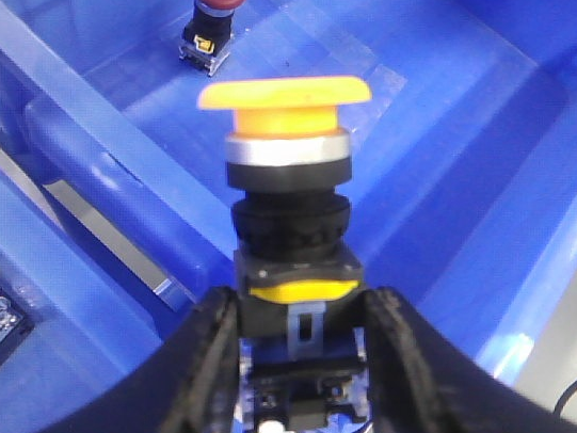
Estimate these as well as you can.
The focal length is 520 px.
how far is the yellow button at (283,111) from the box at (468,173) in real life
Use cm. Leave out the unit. 36
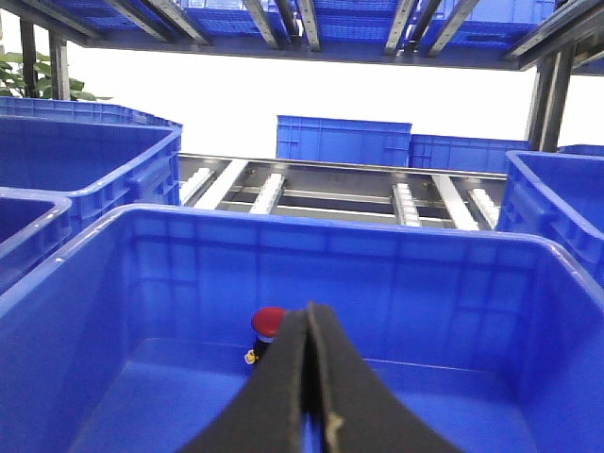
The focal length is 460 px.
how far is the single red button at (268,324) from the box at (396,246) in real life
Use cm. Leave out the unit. 14
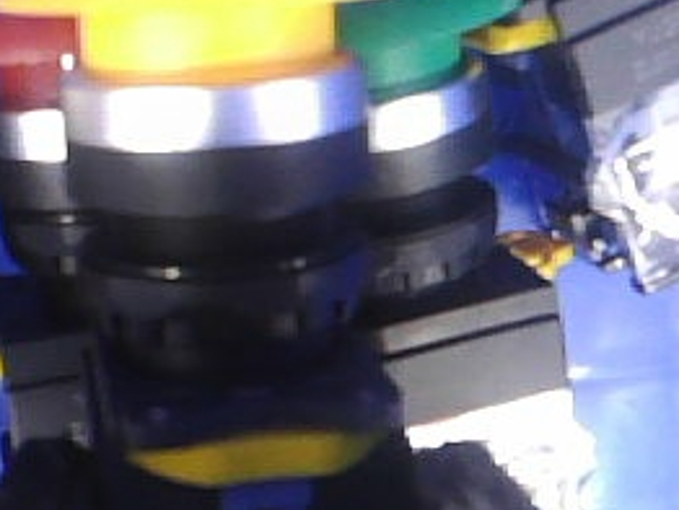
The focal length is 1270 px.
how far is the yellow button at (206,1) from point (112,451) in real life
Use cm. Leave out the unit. 4
